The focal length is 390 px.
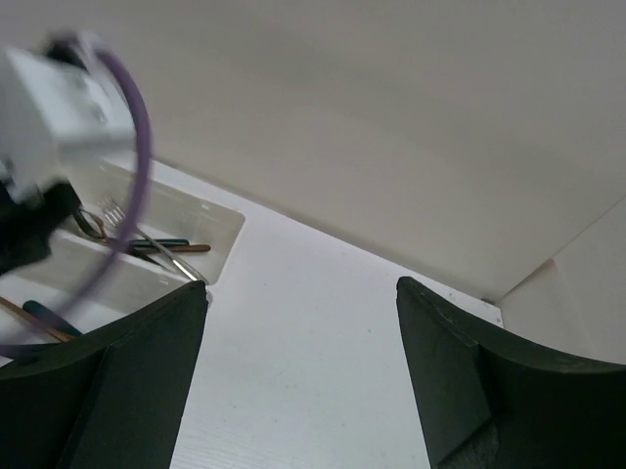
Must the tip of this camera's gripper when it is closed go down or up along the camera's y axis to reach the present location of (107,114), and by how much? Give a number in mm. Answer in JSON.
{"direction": "up", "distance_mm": 83}

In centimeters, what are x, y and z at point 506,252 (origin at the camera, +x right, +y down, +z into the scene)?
(33.4, 2.7, 67.1)

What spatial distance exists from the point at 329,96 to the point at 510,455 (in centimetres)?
53.4

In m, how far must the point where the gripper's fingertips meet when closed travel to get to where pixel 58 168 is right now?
0.144

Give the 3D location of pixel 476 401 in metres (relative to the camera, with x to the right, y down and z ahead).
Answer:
(0.032, 0.033, 0.076)

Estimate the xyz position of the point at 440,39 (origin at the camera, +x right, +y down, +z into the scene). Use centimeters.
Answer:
(15.5, -24.3, 47.1)

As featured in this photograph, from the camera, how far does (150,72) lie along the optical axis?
0.573 m

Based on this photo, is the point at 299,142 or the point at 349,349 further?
the point at 299,142

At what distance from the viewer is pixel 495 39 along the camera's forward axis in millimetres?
459

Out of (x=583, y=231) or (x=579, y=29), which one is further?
(x=583, y=231)

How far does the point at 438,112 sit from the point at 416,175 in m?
0.105

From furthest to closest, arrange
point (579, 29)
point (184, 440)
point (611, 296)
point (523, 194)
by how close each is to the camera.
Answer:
point (523, 194)
point (611, 296)
point (579, 29)
point (184, 440)

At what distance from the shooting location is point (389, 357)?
57.3 cm

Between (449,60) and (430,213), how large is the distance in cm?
24.6

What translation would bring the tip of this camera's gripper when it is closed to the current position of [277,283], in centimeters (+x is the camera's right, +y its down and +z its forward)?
(-5.2, 5.2, 44.1)

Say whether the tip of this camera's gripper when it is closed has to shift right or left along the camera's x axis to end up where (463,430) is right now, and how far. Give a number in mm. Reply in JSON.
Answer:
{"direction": "right", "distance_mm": 38}

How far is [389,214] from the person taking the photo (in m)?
0.663

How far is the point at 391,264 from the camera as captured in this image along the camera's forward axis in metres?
0.715

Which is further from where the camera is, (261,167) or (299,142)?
(261,167)

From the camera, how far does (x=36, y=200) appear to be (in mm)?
218

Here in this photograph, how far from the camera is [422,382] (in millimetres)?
116

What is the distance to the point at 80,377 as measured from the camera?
70 mm

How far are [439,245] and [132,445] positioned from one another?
657 mm

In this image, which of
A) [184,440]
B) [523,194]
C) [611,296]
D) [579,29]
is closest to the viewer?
[184,440]

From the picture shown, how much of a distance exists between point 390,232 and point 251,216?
24.6 cm

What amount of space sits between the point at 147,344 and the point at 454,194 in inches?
23.17

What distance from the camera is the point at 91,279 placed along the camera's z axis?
43.5 centimetres
